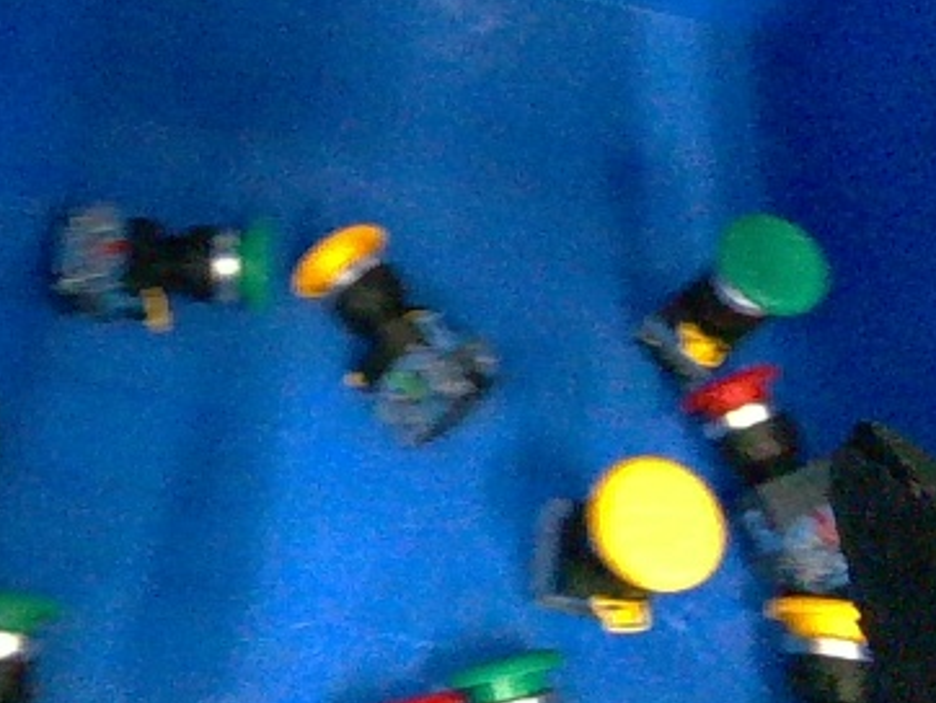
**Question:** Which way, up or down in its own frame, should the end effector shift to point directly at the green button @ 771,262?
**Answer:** Down.

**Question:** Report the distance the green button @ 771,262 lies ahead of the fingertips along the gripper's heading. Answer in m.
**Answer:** 0.223 m.

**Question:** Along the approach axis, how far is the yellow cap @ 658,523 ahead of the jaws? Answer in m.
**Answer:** 0.138 m.

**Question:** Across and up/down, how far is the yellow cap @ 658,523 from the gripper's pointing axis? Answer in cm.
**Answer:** Right 9.1 cm and down 16.5 cm.

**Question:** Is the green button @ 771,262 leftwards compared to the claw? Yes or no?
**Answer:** No.

